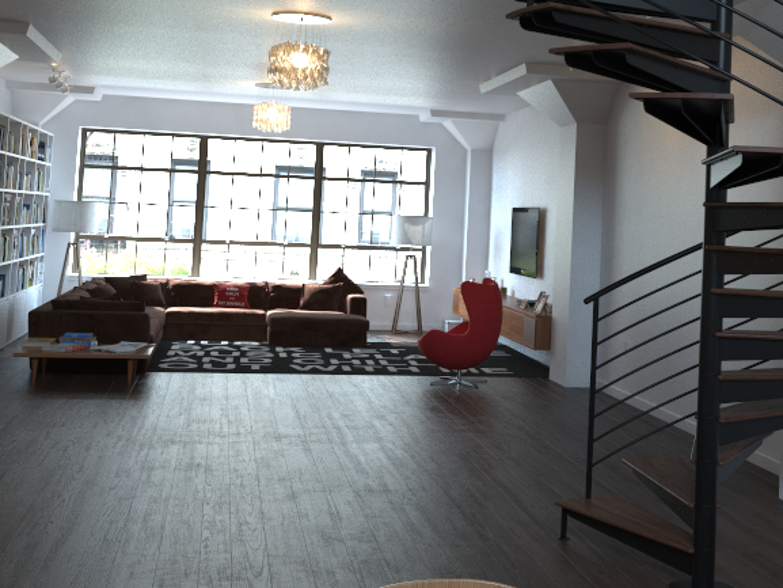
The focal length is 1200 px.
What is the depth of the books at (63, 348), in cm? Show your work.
Endpoints: (43, 347), (90, 347)
Real span ~ 41.1 cm
Span in pixels = 90 - 43 = 47 px
Distance from the camera = focal length * real span / span in pixels = 1200 * 41.1 / 47 = 1049.4 cm
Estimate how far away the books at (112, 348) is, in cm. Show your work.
Endpoints: (91, 347), (141, 348)
Real span ~ 44.3 cm
Span in pixels = sqrt((141 - 91)**2 + (348 - 347)**2) = 50 px
Distance from the camera = focal length * real span / span in pixels = 1200 * 44.3 / 50 = 1063.2 cm
